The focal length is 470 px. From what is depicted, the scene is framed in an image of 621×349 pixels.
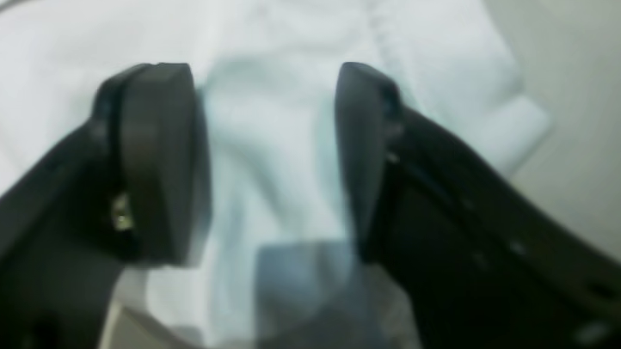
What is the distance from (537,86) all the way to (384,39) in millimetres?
47

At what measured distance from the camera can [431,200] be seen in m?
0.076

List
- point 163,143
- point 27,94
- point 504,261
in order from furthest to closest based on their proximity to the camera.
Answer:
point 27,94
point 163,143
point 504,261

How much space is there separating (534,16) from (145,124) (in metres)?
0.110

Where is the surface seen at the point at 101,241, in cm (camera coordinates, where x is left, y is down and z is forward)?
(3.8, 1.2, 8.5)

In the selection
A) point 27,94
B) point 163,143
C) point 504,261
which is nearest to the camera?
point 504,261

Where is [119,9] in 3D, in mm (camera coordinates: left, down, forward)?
(52, -45, 123)

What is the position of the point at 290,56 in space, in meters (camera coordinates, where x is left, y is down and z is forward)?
(0.005, -0.030, 0.118)

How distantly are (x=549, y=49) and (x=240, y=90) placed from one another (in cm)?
8.7

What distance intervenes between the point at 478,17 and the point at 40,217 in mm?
104

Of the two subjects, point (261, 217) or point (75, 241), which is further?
point (261, 217)

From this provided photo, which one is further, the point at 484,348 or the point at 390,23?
the point at 390,23

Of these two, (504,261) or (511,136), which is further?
(511,136)

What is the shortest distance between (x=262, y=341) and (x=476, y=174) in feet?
0.227

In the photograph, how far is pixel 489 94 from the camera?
11.8 centimetres

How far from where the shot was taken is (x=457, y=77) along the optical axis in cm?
11.6

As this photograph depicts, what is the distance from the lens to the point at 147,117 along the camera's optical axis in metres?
0.084

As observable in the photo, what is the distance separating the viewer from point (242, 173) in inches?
4.59

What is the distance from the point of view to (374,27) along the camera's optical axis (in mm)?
117

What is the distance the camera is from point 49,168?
78 mm

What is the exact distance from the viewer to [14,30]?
122 millimetres

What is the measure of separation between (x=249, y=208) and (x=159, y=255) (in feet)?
0.090

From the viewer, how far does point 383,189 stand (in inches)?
3.42
